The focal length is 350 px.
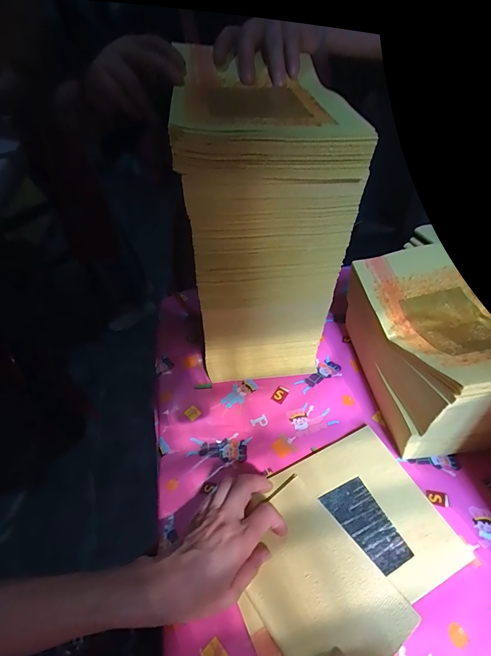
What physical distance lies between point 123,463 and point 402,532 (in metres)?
1.037

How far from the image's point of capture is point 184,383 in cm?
51.4

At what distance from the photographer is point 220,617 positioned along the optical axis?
1.071 ft

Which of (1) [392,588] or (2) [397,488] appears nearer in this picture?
(1) [392,588]

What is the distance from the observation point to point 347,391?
49.1cm

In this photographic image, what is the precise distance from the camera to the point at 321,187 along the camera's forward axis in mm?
298

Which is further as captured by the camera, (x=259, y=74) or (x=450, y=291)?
(x=450, y=291)

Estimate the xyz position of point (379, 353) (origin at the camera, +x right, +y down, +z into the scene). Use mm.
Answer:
(169, 32, 438)

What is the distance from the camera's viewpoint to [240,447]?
442mm

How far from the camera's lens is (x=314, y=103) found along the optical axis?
1.055ft

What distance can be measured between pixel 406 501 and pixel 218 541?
21.6 cm

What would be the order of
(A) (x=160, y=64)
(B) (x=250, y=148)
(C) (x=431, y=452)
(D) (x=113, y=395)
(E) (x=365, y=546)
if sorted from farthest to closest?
(D) (x=113, y=395), (A) (x=160, y=64), (C) (x=431, y=452), (E) (x=365, y=546), (B) (x=250, y=148)

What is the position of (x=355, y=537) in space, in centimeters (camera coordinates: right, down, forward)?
(11.6, 22.1, 36.4)

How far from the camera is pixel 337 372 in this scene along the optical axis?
51.6cm

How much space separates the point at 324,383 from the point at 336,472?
5.12 inches

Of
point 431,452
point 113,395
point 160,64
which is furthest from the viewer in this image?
point 113,395

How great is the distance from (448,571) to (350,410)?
0.622 feet

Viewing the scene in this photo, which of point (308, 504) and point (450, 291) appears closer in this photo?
point (308, 504)

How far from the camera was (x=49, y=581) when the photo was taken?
0.924 feet

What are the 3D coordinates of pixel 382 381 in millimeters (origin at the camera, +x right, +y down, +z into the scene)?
(178, 69, 450)

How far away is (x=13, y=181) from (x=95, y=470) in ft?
3.064

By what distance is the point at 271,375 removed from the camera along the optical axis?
1.682 ft

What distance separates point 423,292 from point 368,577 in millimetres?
321
